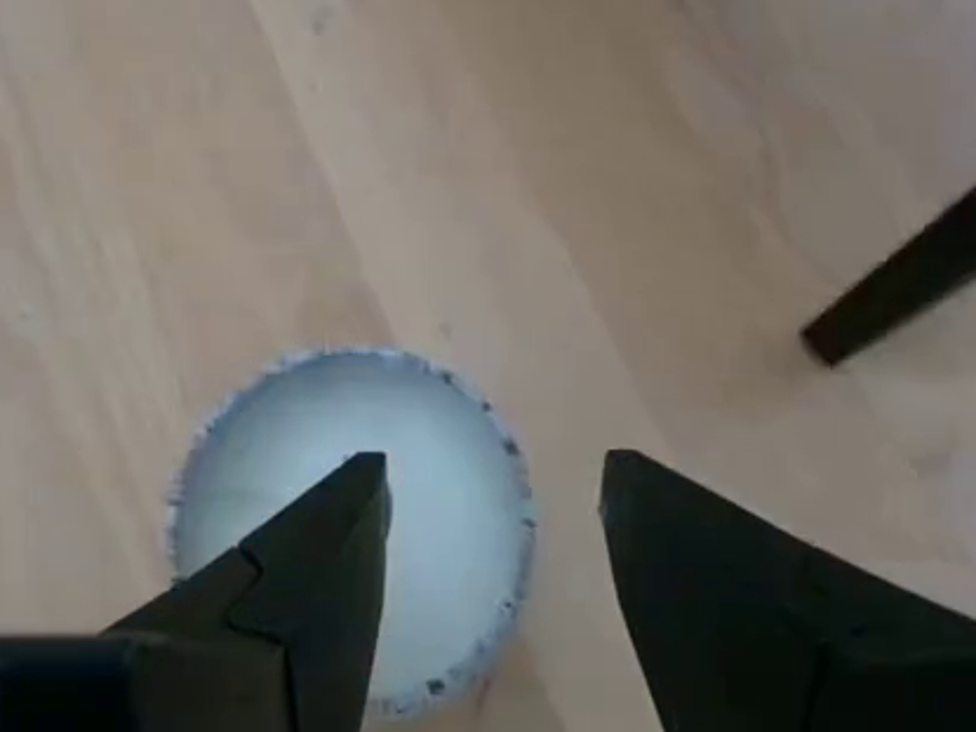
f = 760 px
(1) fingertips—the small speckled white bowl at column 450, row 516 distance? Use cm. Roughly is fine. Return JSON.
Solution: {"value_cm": 2}
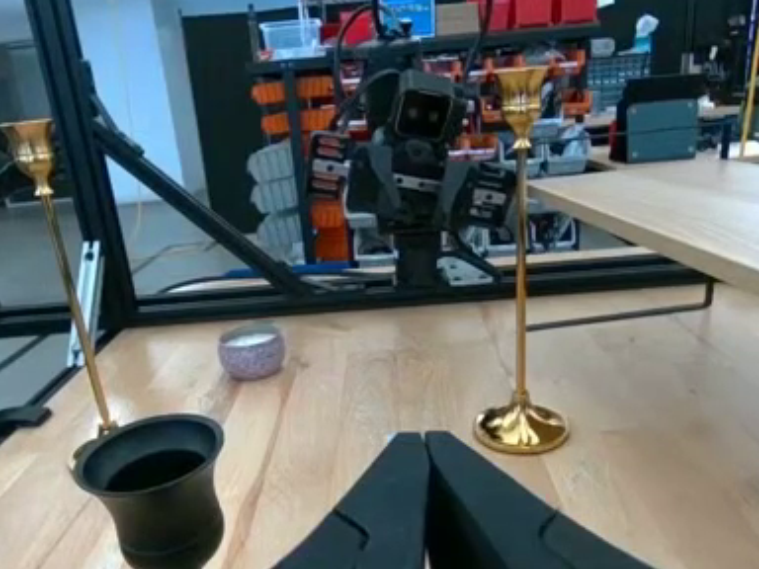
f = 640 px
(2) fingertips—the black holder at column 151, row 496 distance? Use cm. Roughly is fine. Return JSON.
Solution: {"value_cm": 6}
